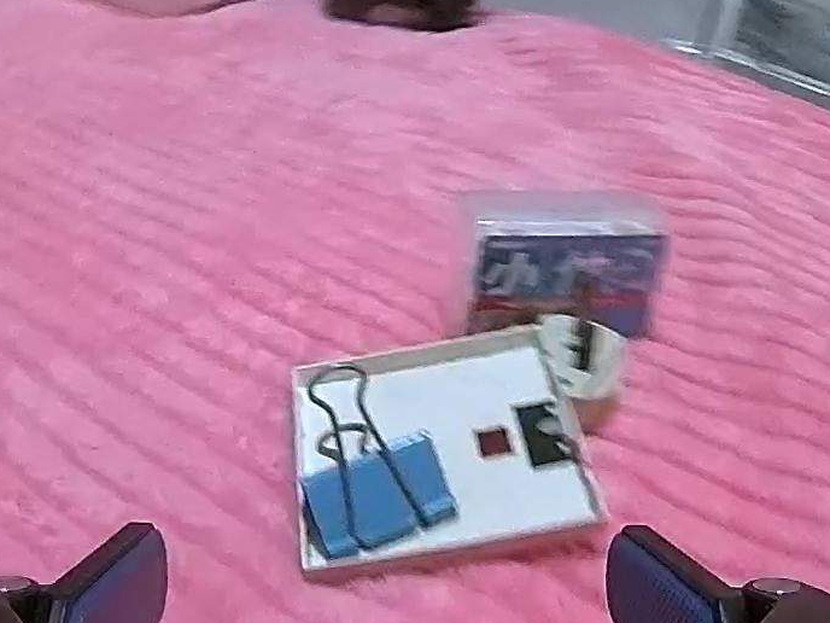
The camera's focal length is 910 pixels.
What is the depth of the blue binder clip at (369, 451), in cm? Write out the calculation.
Real span ≈ 3.8 cm
Endpoints: (301, 477), (423, 432)
Span in the image = √((423 - 301)² + (477 - 432)²) = 130 px
Distance = focal length · real span / span in the image = 910 · 3.8 / 130 = 26.6 cm
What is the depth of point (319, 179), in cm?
44.7
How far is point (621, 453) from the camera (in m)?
0.292
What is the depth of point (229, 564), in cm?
24.4
